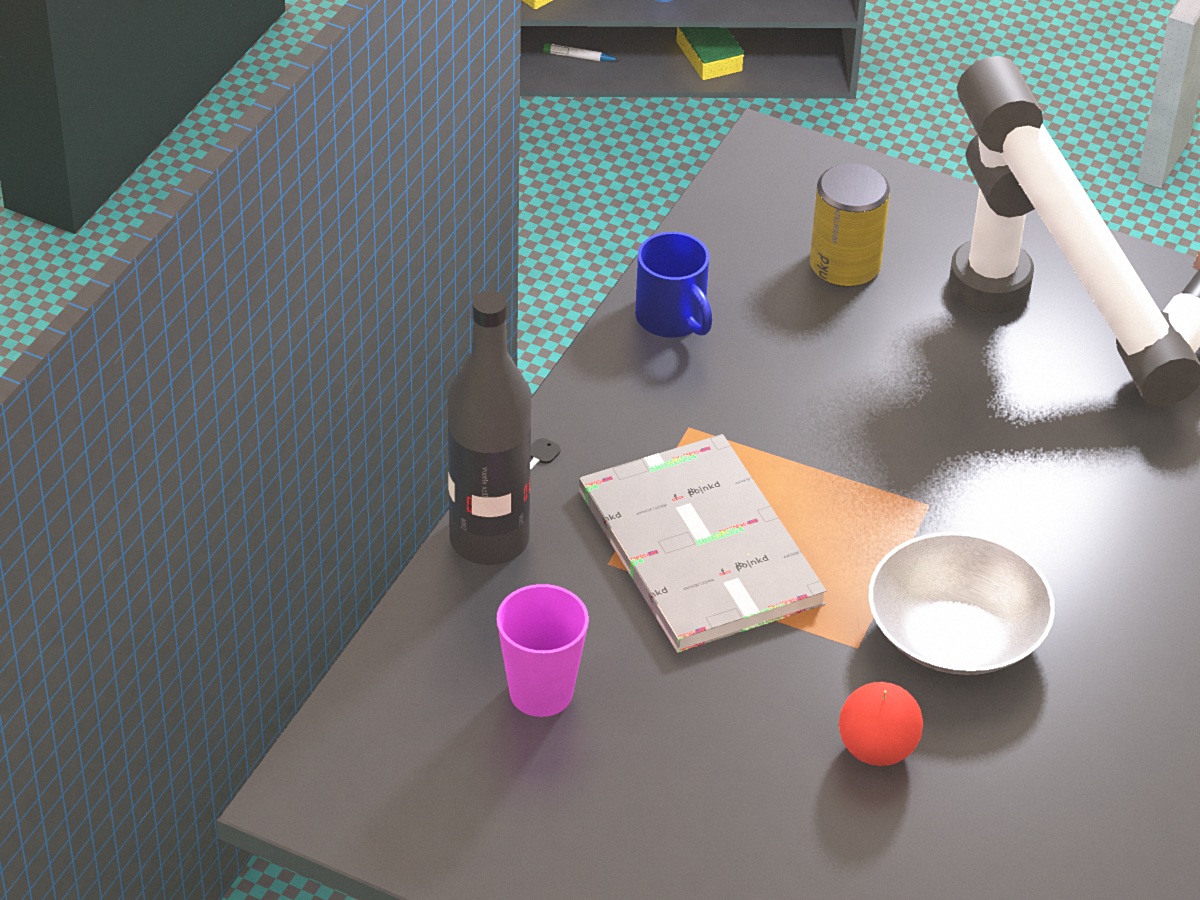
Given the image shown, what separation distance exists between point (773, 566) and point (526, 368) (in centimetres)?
134.3

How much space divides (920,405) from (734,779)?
1.691ft

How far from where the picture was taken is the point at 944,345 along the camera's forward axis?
10.388 feet

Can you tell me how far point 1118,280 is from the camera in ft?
10.02

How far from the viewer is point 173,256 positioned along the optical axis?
291.9cm

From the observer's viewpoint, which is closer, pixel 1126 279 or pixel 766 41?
pixel 1126 279

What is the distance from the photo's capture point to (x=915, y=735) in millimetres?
2750

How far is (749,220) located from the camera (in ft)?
10.80

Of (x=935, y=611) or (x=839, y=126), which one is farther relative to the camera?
(x=839, y=126)

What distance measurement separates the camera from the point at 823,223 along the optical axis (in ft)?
10.42

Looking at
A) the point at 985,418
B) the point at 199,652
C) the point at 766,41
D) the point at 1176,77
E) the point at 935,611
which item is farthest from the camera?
the point at 766,41

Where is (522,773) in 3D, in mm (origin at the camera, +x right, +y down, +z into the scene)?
(-68, 286, 2766)

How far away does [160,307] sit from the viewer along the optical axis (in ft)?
9.62

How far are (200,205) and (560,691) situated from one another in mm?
578

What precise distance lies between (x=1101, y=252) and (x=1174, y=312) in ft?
0.35

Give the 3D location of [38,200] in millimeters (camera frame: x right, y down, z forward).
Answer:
(-784, -348, 4369)

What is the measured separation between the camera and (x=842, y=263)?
3197 mm

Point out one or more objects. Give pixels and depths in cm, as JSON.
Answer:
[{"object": "book", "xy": [701, 542], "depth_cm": 294.0}, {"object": "bowl", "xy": [961, 602], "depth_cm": 291.6}]
